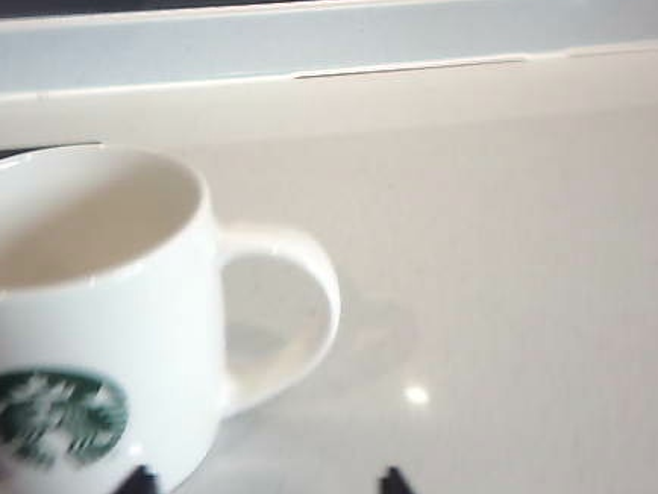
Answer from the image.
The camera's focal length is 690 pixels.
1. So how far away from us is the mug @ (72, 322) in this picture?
168 mm.
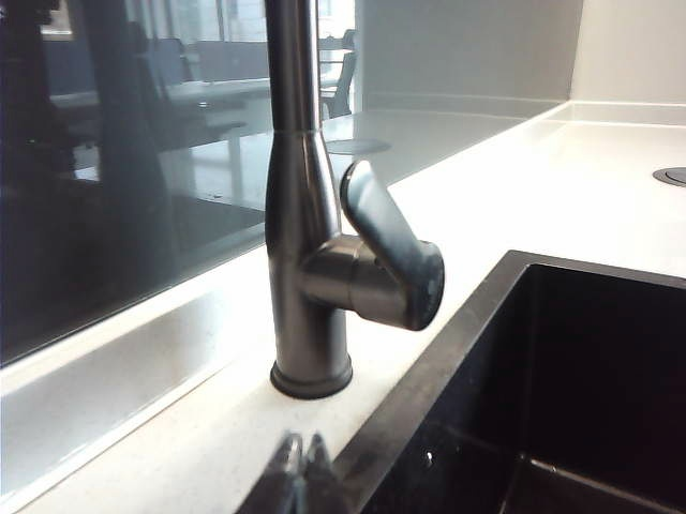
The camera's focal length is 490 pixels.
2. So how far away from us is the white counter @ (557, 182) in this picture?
719 mm.
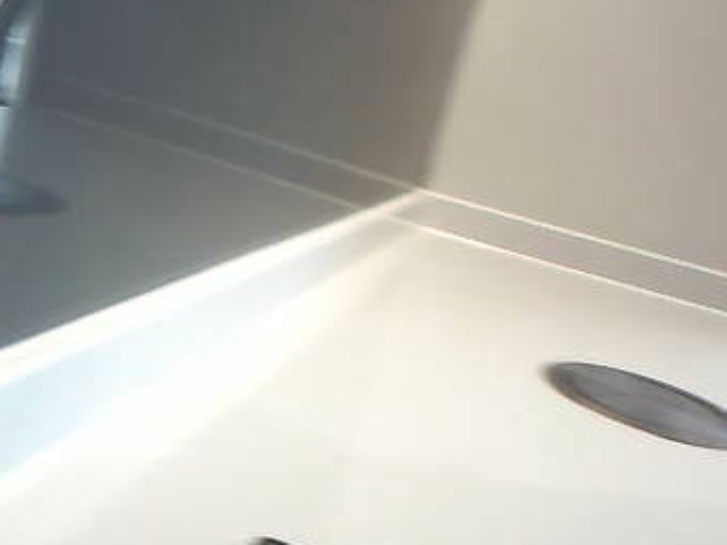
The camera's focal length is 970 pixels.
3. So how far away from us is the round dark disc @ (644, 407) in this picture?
757 mm.
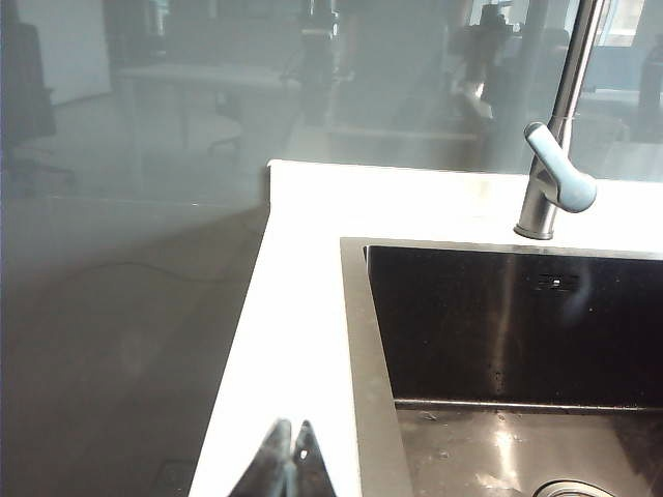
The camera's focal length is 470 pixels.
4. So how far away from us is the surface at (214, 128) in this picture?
595 mm.
